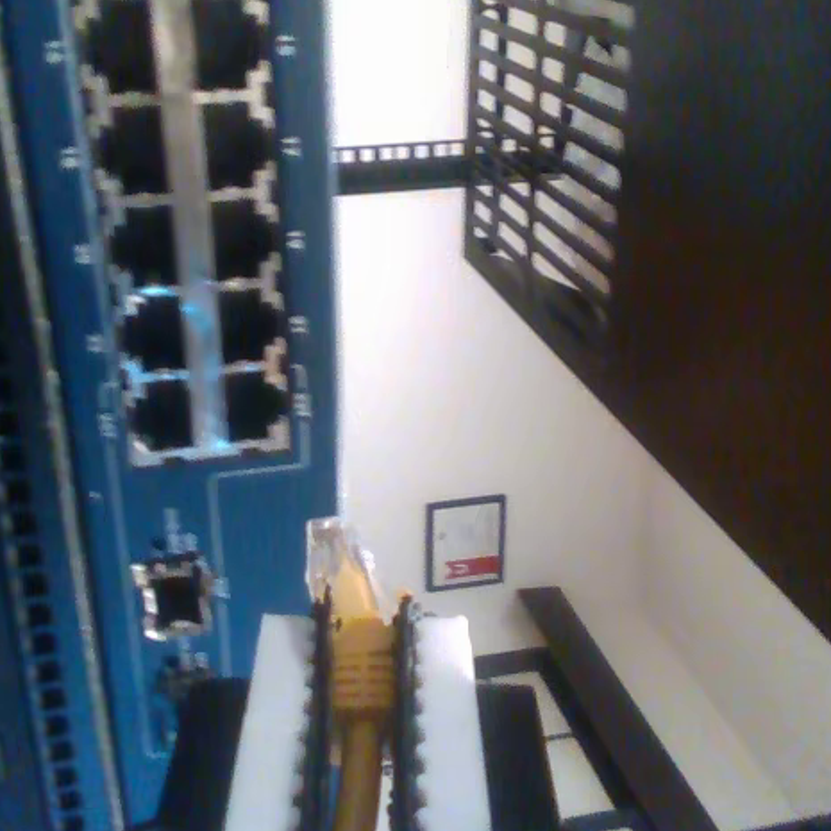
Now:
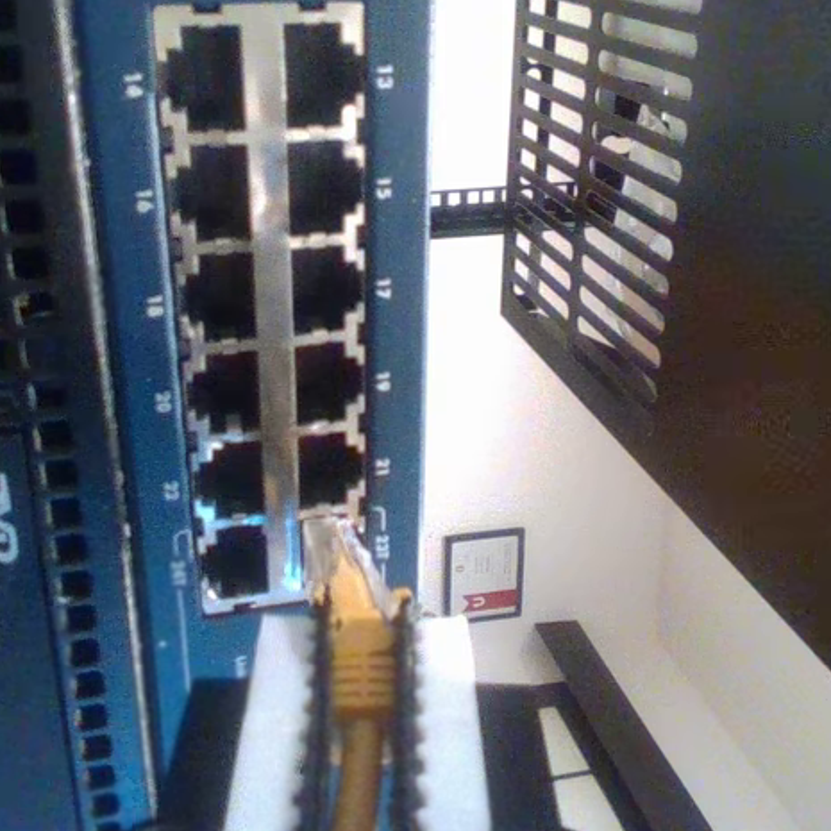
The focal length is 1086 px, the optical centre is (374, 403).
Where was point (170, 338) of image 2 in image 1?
[87, 192]
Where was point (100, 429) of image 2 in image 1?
[18, 271]
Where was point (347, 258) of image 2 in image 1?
[255, 113]
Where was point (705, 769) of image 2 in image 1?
[685, 730]
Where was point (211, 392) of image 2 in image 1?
[131, 248]
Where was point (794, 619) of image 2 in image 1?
[732, 525]
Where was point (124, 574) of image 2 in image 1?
[50, 417]
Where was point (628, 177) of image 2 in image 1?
[577, 110]
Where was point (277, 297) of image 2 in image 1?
[190, 151]
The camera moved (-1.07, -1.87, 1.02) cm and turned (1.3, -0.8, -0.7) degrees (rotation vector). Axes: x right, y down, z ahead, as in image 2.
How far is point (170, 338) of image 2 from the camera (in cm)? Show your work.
In image 1: (87, 192)
Lens distortion: small
Corrected for the turn = (87, 192) rotated by (-1.3, 0.8, 0.7) degrees = (107, 215)
Shift in y = 215 - 338 = -123 px
Pixels from centre = 215 - 403 = -188 px
Depth = (focal length * move down - pixels from centre * move ahead) / shift = (1086 * (-1.87) - (-188) * 1.02) / (-123) = (-2030.82 - (-191.76)) / (-123) = -1839.06 / (-123) = 15.0 cm
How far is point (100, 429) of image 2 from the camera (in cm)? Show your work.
In image 1: (18, 271)
Lens distortion: small
Corrected for the turn = (18, 271) rotated by (-1.3, 0.8, 0.7) degrees = (37, 292)
Shift in y = 292 - 429 = -137 px
Pixels from centre = 292 - 403 = -111 px
Depth = (focal length * move down - pixels from centre * move ahead) / shift = (1086 * (-1.87) - (-111) * 1.02) / (-137) = (-2030.82 - (-113.22)) / (-137) = -1917.6 / (-137) = 14.0 cm
